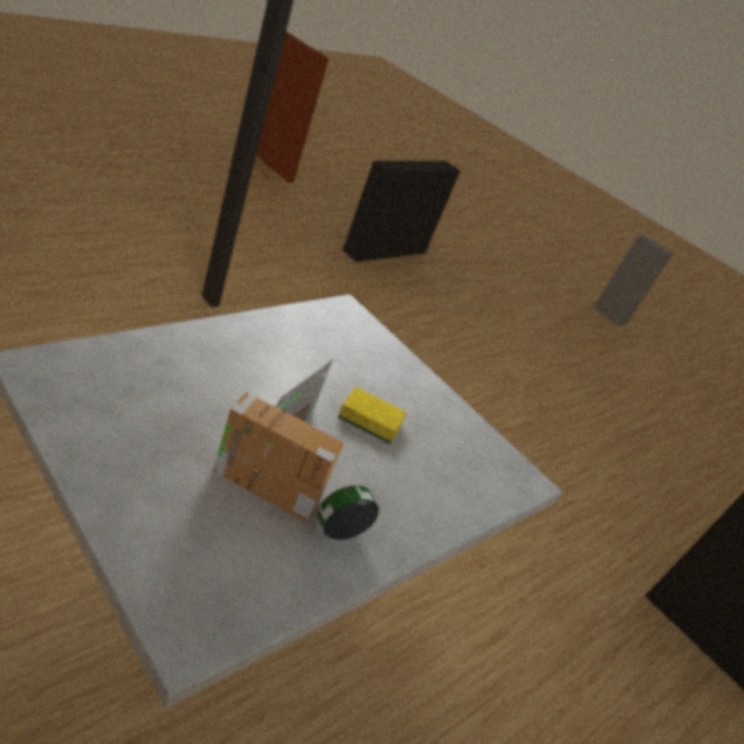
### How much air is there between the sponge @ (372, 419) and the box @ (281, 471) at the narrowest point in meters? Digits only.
0.199

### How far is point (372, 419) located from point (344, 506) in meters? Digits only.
0.268

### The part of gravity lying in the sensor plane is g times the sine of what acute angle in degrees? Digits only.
56

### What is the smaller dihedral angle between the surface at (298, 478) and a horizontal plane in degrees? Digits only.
90

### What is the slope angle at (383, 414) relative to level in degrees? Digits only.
1

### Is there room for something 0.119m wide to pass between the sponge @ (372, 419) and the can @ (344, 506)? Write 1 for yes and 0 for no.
1

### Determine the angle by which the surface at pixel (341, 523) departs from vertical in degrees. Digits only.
0

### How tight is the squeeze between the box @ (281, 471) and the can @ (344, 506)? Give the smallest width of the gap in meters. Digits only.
0.008

